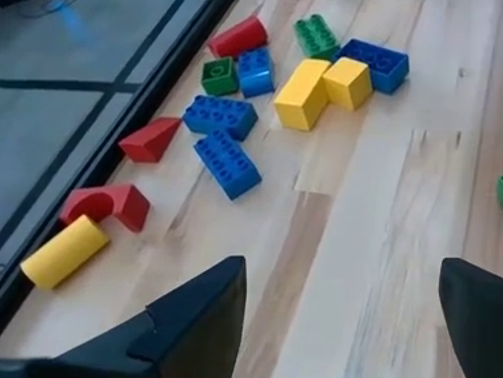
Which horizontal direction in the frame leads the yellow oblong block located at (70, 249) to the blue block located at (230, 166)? Right
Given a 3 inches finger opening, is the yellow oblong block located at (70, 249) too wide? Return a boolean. False
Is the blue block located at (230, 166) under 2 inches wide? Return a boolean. True
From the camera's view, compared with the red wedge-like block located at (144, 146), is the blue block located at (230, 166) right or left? Right
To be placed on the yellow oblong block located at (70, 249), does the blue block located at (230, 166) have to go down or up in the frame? Down
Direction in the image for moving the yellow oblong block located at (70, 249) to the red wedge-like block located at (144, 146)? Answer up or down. Up
